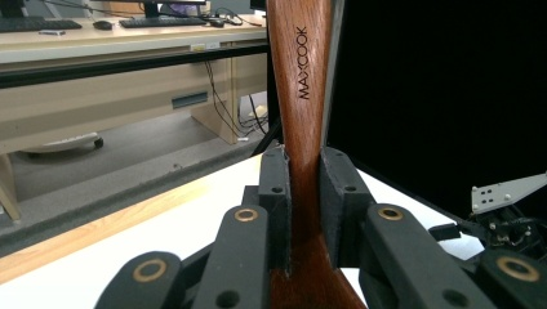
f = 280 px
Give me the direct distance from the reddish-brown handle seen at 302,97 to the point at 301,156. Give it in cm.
2.0 centimetres
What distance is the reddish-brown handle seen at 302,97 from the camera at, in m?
Somewhere near 0.091 metres.
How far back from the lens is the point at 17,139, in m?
I'd say 1.141 metres.
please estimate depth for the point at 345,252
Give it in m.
Maybe 0.080 metres.
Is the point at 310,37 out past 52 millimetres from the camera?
yes
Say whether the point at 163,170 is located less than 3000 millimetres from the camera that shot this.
yes
